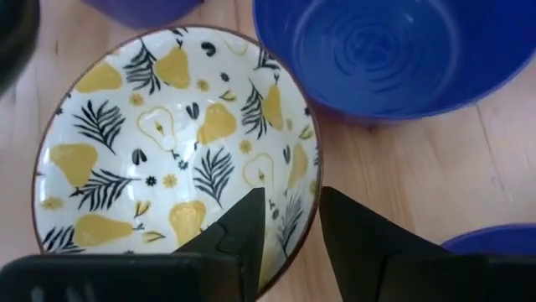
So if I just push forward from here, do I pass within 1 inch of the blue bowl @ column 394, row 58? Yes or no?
no
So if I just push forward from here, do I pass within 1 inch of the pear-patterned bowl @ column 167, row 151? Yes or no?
no
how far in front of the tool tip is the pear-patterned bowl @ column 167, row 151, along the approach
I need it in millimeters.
42 millimeters
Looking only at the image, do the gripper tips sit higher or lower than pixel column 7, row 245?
higher
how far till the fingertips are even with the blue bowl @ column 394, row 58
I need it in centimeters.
7.3 centimeters
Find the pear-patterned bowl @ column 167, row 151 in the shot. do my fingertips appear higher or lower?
lower
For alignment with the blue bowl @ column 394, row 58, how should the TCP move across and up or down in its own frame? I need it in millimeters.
right 63 millimeters and up 54 millimeters
